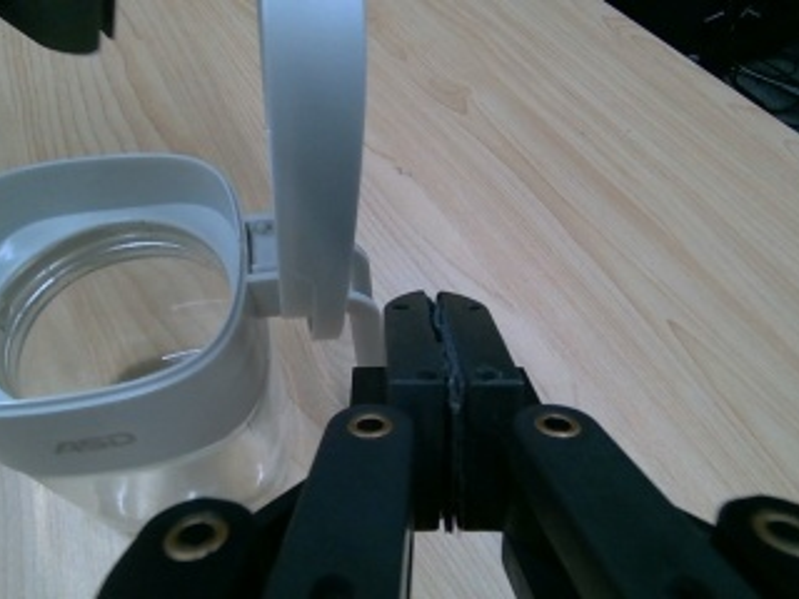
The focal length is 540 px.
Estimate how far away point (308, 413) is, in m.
0.218
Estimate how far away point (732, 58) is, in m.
1.534
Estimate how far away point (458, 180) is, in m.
0.302
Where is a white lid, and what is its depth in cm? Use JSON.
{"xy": [308, 126], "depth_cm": 6.8}
